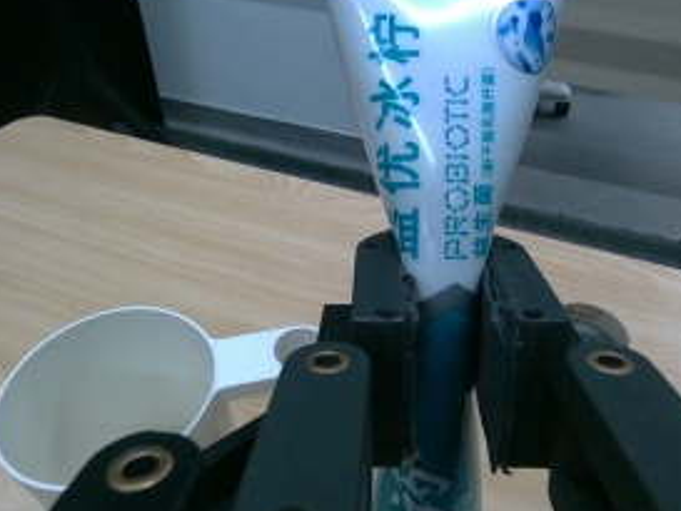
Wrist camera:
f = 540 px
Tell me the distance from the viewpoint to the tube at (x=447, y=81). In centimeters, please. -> 7.7 cm
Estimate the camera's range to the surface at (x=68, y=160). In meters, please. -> 0.498 m
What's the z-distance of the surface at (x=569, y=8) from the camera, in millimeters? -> 1134 mm
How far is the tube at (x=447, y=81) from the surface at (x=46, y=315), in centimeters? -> 35.3 cm
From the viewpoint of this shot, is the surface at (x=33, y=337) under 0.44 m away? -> yes
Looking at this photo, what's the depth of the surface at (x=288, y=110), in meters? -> 1.636 m
